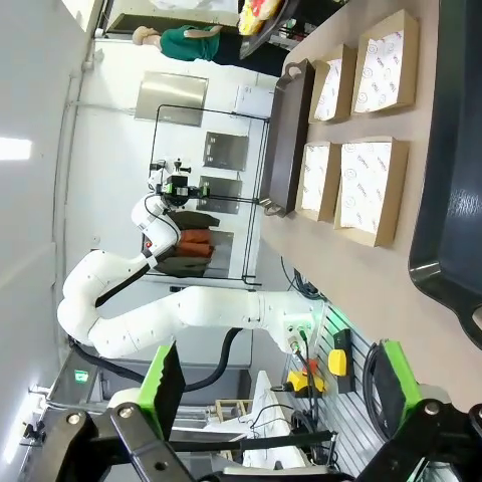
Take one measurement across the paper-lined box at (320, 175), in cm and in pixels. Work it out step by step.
True size ≈ 14.7 cm
Endpoints: (314, 219), (325, 141)
Size in the image = √((325 - 314)² + (219 - 141)²) = 79 px
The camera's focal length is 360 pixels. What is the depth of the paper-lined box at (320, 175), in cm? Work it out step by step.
Distance = focal length · true size / size in the image = 360 · 14.7 / 79 = 67.0 cm
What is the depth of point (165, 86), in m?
4.021
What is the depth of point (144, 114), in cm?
404.1
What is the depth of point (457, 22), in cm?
31.6
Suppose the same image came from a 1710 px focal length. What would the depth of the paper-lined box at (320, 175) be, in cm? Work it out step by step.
Distance = focal length · true size / size in the image = 1710 · 14.7 / 79 = 318.2 cm
